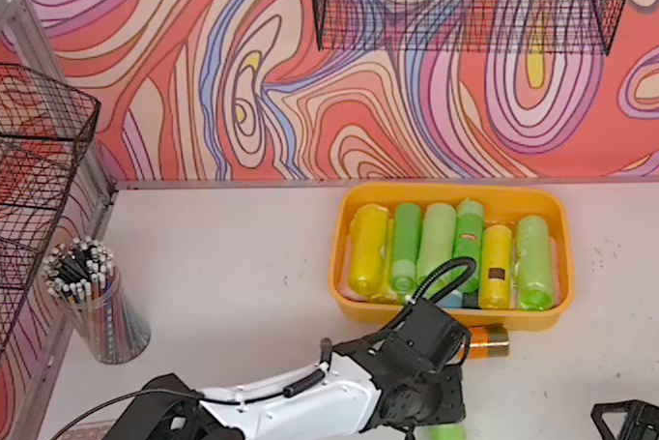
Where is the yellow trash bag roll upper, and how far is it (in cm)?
(368, 240), 104.2 cm
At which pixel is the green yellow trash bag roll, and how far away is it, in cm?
(496, 285), 99.0 cm
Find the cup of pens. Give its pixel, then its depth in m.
(84, 278), 0.871 m
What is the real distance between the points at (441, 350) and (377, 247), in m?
0.313
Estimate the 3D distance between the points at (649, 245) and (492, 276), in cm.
31.5
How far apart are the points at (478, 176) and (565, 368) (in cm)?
40.8
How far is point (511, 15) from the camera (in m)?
1.028
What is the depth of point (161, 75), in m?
1.092
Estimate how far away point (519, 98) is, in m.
1.141
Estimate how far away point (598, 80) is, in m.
1.120
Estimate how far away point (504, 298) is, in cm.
98.2
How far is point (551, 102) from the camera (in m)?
1.146
